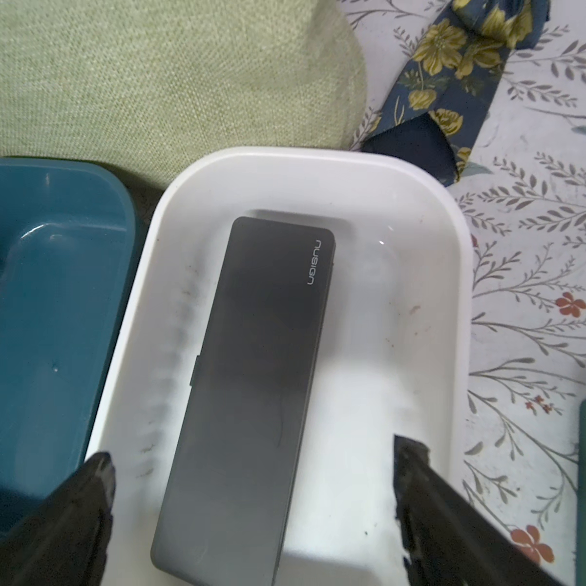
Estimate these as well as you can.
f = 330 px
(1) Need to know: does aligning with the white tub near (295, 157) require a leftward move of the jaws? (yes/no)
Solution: no
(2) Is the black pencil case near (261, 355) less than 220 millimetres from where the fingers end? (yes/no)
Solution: yes
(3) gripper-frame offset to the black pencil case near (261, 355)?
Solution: 0.004 metres to the right, 0.033 metres down and 0.095 metres forward
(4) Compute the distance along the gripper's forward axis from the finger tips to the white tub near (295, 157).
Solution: approximately 0.127 metres
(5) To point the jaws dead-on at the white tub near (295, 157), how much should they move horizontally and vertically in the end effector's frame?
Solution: 0.022 metres to the right and 0.067 metres up
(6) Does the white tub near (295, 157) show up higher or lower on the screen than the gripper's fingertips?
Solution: higher
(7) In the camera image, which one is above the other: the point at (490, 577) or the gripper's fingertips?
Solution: the gripper's fingertips
